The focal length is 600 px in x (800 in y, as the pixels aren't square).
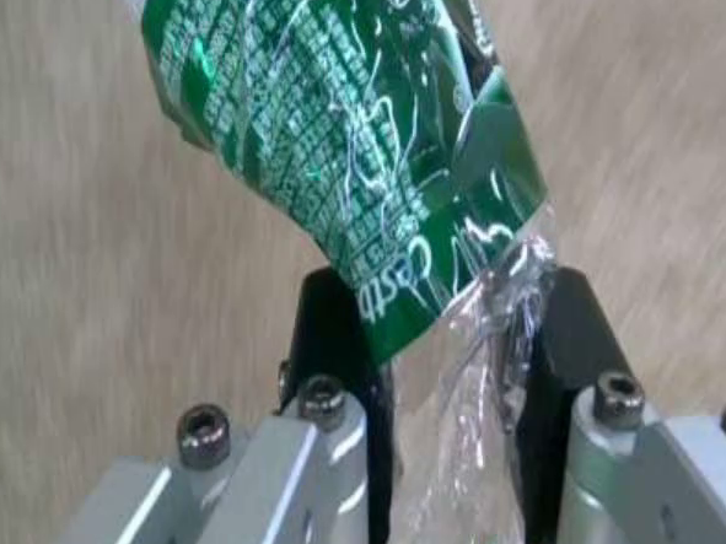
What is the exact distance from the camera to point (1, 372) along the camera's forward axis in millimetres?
273

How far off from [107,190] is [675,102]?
32.6 centimetres

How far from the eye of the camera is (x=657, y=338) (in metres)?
0.300

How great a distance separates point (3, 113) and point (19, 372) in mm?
112

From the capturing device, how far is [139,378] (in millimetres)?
277

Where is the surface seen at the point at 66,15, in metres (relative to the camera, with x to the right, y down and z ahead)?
(-0.169, -0.110, 0.346)

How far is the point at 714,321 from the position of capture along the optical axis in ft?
1.002

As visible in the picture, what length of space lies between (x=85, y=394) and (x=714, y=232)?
12.95 inches

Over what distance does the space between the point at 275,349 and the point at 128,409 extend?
6.8 centimetres

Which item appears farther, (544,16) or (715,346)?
(544,16)

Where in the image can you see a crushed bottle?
(342, 108)

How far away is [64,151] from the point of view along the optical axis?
12.40 inches

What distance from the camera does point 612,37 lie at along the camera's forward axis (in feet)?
1.216

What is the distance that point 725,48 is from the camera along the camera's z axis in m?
0.375

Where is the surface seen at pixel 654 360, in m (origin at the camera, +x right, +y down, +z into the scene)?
(0.146, 0.033, 0.295)

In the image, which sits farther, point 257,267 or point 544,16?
point 544,16

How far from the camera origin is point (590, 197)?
327 millimetres

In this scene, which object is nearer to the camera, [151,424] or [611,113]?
[151,424]
